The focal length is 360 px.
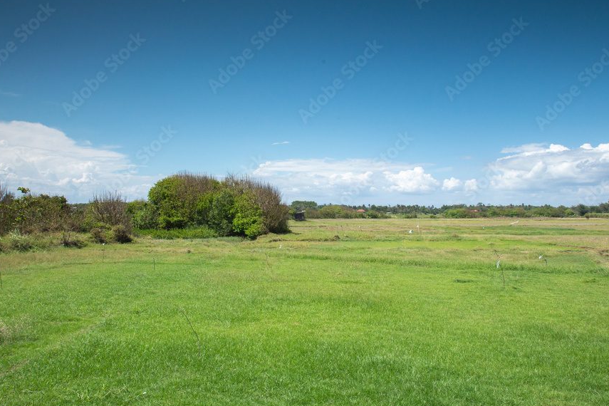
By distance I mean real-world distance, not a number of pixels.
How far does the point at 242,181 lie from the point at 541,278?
145 ft

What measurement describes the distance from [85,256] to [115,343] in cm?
2012

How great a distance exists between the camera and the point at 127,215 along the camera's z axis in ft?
142

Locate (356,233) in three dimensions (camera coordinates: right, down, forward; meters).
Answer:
(7.56, 4.45, 53.90)

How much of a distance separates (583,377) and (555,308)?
6.46 m

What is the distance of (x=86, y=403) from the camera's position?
6.47m

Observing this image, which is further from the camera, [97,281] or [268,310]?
[97,281]

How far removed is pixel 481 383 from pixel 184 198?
49660mm

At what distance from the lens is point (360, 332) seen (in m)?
10.5

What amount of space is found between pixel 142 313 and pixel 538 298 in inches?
604

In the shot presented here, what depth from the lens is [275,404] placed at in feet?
22.3

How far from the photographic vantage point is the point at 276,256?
2908cm

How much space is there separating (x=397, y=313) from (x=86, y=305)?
420 inches

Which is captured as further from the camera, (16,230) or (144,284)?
(16,230)

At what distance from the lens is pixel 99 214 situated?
40484 mm

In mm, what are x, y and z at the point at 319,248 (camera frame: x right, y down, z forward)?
(1387, 4325, 34961)

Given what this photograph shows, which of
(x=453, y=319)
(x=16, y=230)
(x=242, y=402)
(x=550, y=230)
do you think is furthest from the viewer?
(x=550, y=230)

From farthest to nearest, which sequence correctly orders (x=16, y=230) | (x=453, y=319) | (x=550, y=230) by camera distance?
(x=550, y=230)
(x=16, y=230)
(x=453, y=319)

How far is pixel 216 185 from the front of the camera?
57.9 metres

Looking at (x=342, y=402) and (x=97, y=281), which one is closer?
(x=342, y=402)

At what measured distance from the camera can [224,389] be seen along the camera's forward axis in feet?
23.8

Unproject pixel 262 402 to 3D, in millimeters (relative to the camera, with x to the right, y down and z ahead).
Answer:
(-791, 3723, 6852)

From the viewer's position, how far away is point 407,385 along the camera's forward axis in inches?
297
